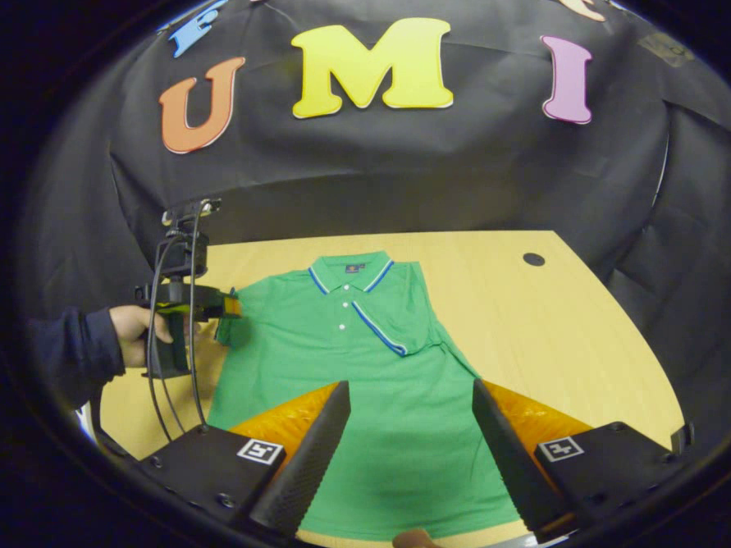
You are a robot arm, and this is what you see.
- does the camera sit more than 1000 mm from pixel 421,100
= No.
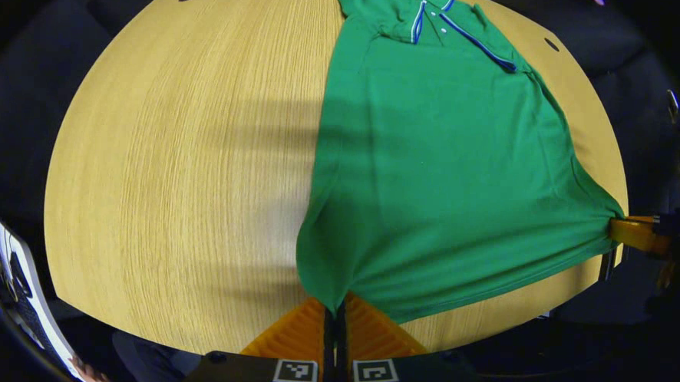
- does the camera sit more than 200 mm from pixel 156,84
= Yes.
